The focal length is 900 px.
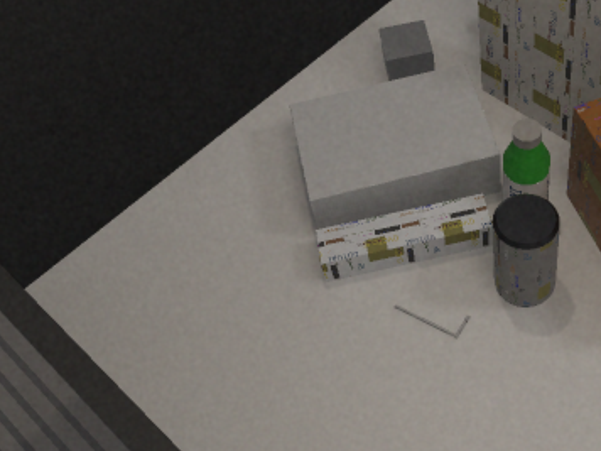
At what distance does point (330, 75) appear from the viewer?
3.873 feet

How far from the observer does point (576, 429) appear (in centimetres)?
85.1

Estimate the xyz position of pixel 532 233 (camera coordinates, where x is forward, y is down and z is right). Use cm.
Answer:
(84.3, 0.8, 22.2)

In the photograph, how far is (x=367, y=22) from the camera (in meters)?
1.224

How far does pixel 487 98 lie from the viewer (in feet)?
3.635

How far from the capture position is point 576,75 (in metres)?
0.947

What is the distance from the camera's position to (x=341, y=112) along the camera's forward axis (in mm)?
1044

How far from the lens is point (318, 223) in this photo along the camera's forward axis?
1016 mm

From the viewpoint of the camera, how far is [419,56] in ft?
3.593

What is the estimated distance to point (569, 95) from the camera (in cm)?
98.1
